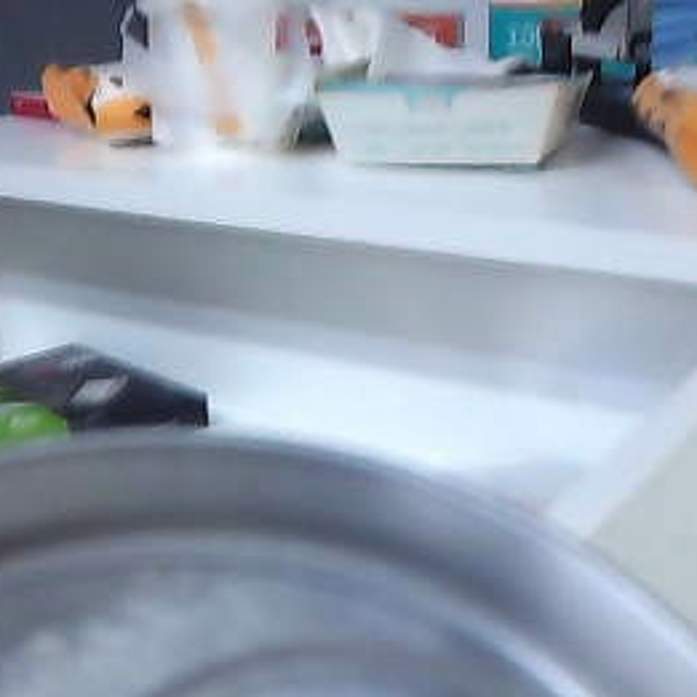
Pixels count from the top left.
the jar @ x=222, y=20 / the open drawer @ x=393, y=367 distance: 21.7cm
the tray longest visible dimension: 13.1cm
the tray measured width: 4.2cm
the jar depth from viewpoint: 64.2cm
